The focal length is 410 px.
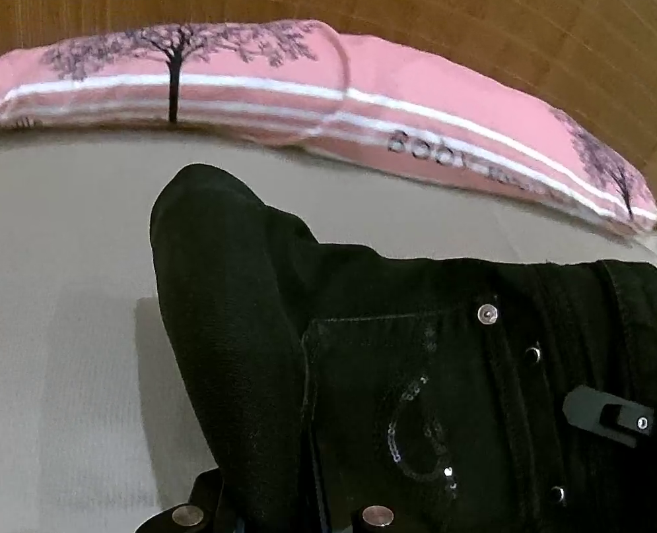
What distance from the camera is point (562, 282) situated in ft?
0.570

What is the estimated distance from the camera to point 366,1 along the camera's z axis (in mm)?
423

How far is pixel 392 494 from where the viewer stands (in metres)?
0.127

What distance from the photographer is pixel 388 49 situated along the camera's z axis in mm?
357

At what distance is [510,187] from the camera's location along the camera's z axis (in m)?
0.417

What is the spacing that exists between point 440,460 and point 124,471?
14.7 cm

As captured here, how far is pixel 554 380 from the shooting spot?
0.150m

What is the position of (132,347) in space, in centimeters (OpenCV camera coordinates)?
(-10.9, 4.3, 20.4)

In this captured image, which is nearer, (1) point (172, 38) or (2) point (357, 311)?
(2) point (357, 311)

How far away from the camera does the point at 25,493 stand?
13.3cm

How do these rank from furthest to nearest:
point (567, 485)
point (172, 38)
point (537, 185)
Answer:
point (537, 185) > point (172, 38) > point (567, 485)

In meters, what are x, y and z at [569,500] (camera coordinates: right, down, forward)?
(0.106, 0.092, 0.128)

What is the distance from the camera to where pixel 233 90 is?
1.013 feet

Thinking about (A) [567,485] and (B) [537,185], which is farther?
(B) [537,185]

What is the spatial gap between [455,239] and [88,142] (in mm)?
341

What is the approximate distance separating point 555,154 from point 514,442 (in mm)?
400

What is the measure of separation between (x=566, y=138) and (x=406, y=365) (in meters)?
0.454
